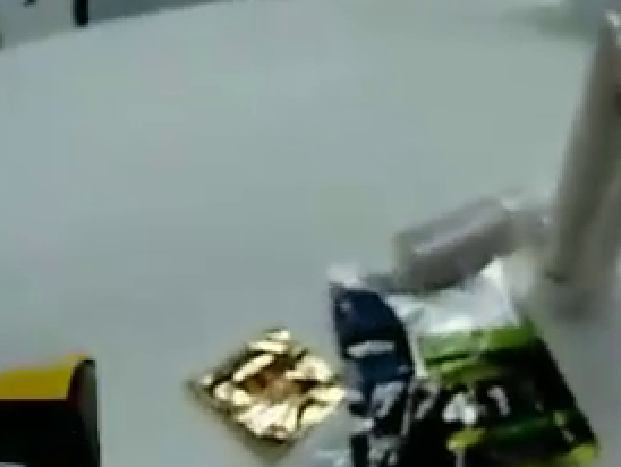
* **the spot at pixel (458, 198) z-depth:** 372 mm.
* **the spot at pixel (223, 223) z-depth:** 355 mm.
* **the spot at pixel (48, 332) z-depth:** 267 mm.
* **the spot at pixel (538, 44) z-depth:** 753 mm.
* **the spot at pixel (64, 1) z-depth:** 1786 mm.
